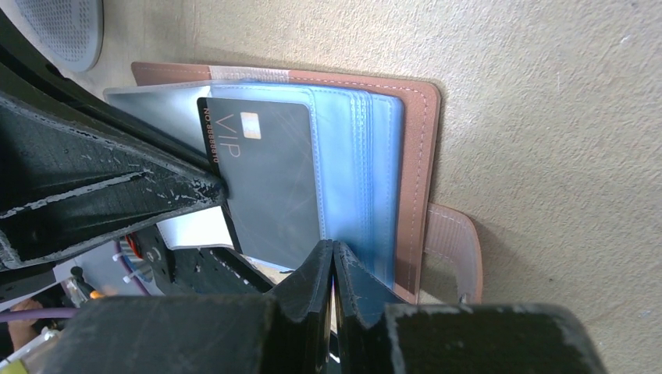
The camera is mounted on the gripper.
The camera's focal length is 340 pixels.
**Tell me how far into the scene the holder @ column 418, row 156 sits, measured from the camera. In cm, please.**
Approximately 11 cm.

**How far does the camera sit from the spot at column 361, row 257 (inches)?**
Approximately 6 in.

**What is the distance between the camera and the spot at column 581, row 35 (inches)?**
Approximately 3 in.

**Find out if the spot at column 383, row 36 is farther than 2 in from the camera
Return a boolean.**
True

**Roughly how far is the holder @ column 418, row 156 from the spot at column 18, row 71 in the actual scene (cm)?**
Approximately 15 cm.

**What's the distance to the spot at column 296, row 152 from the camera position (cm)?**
Approximately 14 cm.

